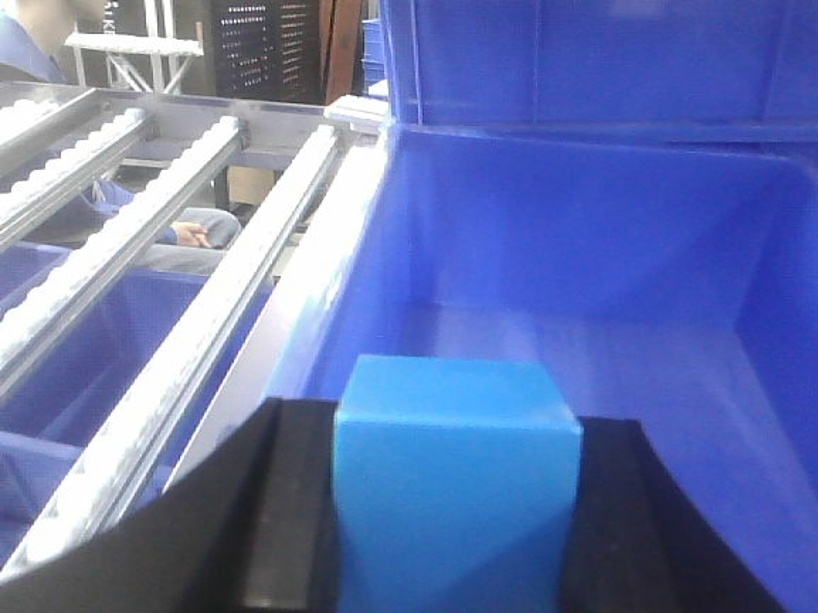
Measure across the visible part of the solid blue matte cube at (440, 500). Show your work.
True size ≈ 3.2 cm
Opposite edges: (335, 496), (571, 506)
Apparent size = √((571 − 335)² + (506 − 496)²) = 236 px
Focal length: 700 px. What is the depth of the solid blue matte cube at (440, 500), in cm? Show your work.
Depth = focal length × true size / apparent size = 700 × 3.2 / 236 = 9.5 cm
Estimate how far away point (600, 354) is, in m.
0.611
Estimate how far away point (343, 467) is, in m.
0.094
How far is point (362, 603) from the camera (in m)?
0.102
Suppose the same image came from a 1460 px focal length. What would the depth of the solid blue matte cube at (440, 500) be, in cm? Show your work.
Depth = focal length × true size / apparent size = 1460 × 3.2 / 236 = 19.8 cm
